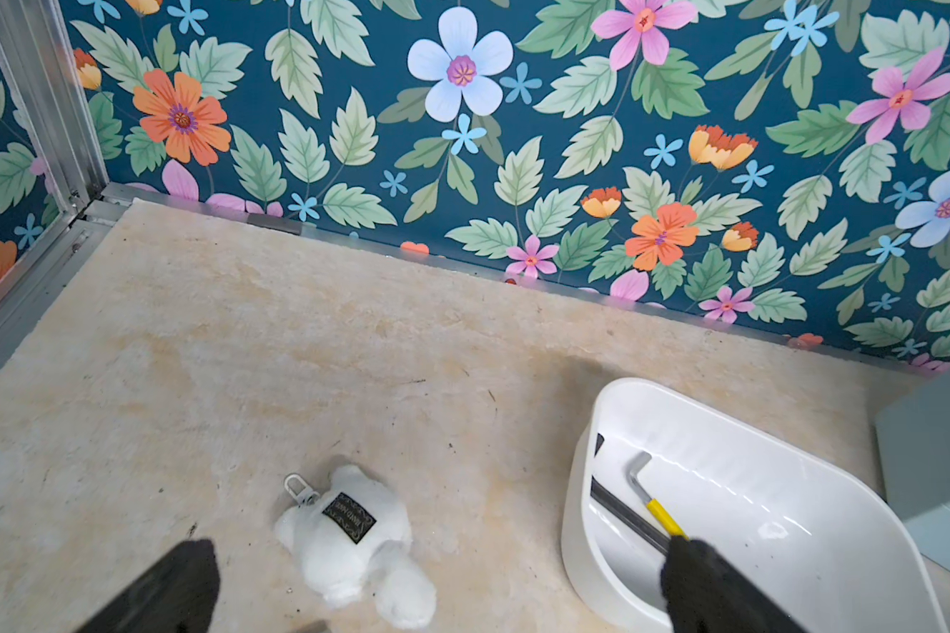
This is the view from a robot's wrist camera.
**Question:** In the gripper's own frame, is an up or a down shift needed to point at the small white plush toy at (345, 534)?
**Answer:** down

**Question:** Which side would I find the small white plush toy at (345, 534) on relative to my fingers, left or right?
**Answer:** left

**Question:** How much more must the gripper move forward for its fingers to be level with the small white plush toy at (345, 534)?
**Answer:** 13 centimetres

